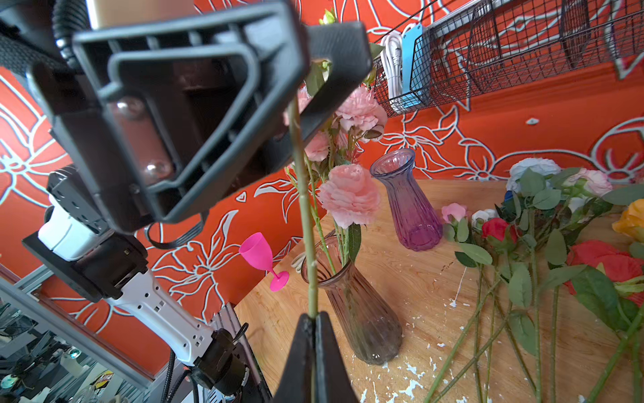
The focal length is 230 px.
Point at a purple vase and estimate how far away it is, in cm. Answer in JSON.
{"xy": [419, 228], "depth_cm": 51.8}
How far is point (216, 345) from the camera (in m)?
0.454
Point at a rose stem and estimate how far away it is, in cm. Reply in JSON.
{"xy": [466, 329], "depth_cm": 36.6}
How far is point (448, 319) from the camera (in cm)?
40.4
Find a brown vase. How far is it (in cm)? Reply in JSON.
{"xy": [370, 323], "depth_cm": 37.6}
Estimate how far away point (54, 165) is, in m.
0.567
